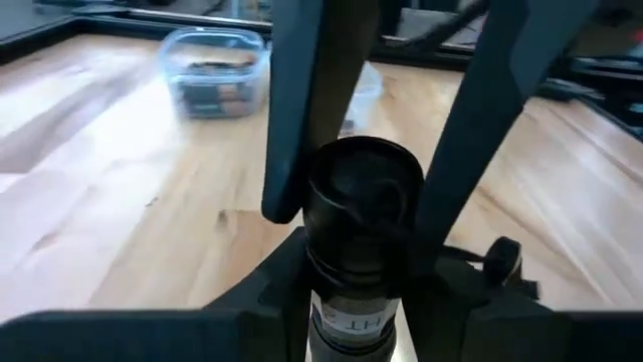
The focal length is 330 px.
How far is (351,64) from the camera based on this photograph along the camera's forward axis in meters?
0.076

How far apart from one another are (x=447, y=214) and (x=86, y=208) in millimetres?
221

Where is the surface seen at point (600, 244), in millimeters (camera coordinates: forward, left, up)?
(223, -192, -43)

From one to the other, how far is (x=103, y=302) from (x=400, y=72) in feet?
1.406

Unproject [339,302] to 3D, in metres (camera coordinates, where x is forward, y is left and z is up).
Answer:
(0.080, -0.004, -0.029)

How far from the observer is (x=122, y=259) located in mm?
176

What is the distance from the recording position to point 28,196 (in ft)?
0.672

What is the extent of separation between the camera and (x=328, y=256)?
74mm

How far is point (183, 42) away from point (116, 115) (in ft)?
0.654

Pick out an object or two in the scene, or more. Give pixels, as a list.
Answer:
- clear tub (216, 72)

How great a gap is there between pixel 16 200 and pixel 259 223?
152mm

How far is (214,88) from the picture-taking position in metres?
0.294

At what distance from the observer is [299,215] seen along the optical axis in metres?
0.213

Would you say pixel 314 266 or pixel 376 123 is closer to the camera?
pixel 314 266

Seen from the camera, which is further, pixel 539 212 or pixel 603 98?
pixel 603 98

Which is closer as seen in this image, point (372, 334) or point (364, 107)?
point (372, 334)

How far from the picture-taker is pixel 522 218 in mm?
237

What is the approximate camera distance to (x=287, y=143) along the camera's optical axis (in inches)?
2.75
